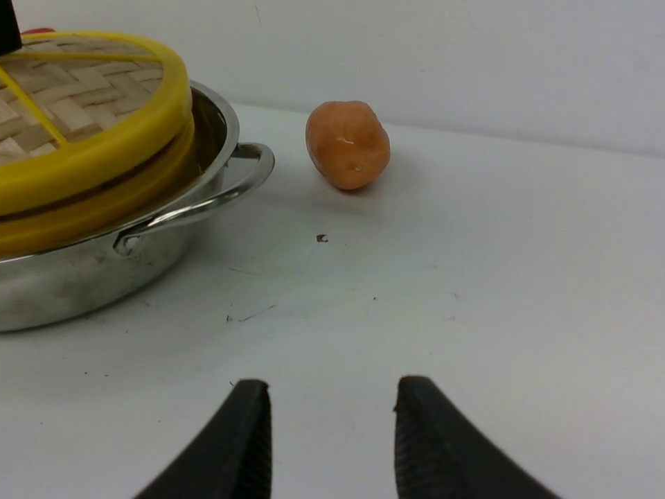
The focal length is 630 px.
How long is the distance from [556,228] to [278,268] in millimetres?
185

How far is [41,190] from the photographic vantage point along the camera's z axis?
0.890 feet

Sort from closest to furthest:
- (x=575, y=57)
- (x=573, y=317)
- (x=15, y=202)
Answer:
(x=15, y=202) → (x=573, y=317) → (x=575, y=57)

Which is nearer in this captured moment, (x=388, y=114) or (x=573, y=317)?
(x=573, y=317)

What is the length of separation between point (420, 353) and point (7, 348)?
21.4 centimetres

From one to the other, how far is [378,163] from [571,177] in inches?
6.00

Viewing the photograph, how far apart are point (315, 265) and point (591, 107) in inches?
10.19

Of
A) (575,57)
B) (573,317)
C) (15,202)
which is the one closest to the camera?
(15,202)

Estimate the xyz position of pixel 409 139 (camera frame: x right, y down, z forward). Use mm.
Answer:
(62, -89, 514)

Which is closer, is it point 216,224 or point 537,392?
point 537,392

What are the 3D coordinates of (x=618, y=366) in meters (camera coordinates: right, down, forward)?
(0.144, 0.059, 0.324)

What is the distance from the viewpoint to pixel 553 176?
473 mm

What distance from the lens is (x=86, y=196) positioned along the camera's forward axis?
29.1 centimetres

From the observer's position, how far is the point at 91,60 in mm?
357

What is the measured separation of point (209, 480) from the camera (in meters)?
0.074

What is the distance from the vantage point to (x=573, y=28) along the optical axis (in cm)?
45.6

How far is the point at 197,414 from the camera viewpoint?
0.291 m

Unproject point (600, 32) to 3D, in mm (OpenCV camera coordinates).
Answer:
(186, -151, 452)

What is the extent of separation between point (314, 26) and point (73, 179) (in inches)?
11.50

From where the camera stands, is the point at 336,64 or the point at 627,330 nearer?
the point at 627,330

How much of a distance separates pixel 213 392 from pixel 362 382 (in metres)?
0.073

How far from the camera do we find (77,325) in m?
0.334

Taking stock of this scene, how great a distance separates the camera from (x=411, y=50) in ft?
1.637
